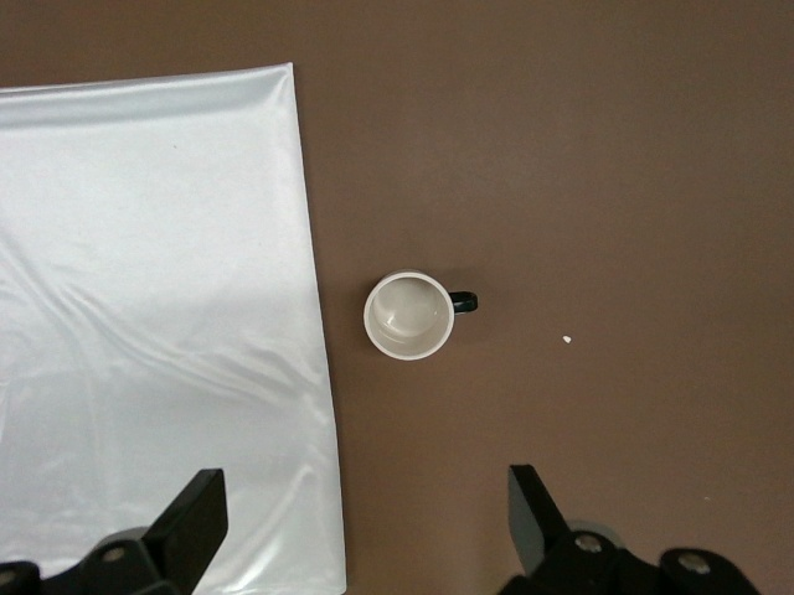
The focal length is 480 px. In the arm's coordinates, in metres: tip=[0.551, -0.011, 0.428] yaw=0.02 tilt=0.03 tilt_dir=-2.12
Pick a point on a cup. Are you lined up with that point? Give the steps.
Cup: pixel (410, 309)
Spot straight below the gripper: (393, 298)
Offset right in the image ≈ 0.020 m
Offset up in the image ≈ -0.013 m
Image right, in the arm's axes = (cos(yaw), sin(yaw)) = (cos(0.02), sin(0.02)) = (1.000, 0.020)
Image up, in the arm's axes = (-sin(yaw), cos(yaw)) = (-0.020, 1.000)
Move = offset right × image right + offset up × image up = 0.020 × (1.000, 0.020) + (-0.013) × (-0.020, 1.000) = (0.020, -0.013) m
New position = tip + move = (0.551, -0.011) + (0.020, -0.013) = (0.571, -0.024) m
Length of the move = √(0.020² + (-0.013)²) = 0.024 m
Lined up (within 0.02 m)? 0.024 ≥ 0.02, so no
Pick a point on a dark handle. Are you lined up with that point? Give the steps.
Dark handle: pixel (464, 300)
Spot straight below the gripper: (393, 298)
Offset right in the image ≈ 0.080 m
Offset up in the image ≈ 0.003 m
Image right, in the arm's axes = (cos(yaw), sin(yaw)) = (cos(0.02), sin(0.02)) = (1.000, 0.020)
Image up, in the arm's axes = (-sin(yaw), cos(yaw)) = (-0.020, 1.000)
Move = offset right × image right + offset up × image up = 0.080 × (1.000, 0.020) + 0.003 × (-0.020, 1.000) = (0.080, 0.005) m
New position = tip + move = (0.551, -0.011) + (0.080, 0.005) = (0.631, -0.006) m
Length of the move = √(0.080² + 0.005²) = 0.080 m
Lined up (within 0.02 m)? 0.080 ≥ 0.02, so no
